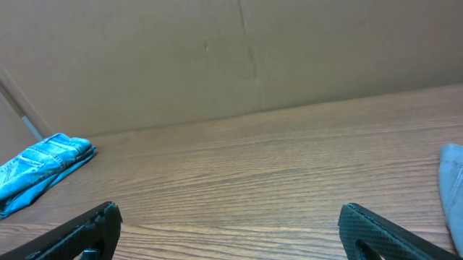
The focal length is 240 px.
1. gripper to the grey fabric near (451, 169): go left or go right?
Right.
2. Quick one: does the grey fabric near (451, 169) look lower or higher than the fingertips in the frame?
Higher.
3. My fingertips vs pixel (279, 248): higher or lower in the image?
Higher.
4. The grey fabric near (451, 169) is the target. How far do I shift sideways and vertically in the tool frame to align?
Right by 28.1 cm, down by 9.9 cm.
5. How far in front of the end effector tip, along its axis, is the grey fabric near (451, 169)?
17.9 cm.
